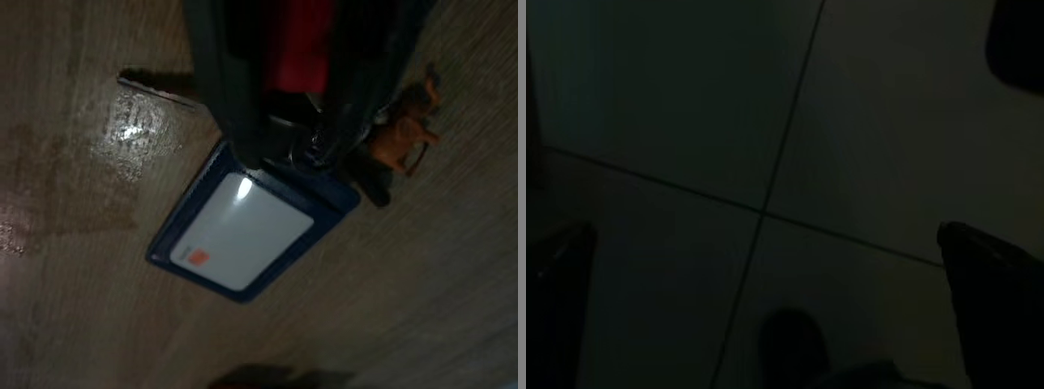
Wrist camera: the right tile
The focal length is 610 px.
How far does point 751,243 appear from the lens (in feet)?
2.110

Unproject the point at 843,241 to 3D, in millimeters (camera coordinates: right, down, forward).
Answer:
(61, 50, 657)

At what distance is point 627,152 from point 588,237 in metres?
0.545

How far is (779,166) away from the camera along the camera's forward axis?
2.155 ft

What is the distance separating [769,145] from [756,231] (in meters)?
0.094

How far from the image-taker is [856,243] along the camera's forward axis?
2.162 feet

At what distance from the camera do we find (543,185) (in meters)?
0.615

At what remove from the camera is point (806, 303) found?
25.35 inches

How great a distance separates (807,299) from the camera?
645 mm

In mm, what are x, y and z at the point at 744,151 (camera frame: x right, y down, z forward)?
(-44, -46, 653)

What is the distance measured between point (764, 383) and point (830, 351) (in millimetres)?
76

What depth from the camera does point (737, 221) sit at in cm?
64.4

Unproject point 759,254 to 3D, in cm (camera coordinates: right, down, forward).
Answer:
(-2.7, 6.2, 64.3)

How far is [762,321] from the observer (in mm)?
635

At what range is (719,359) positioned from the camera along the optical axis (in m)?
0.625
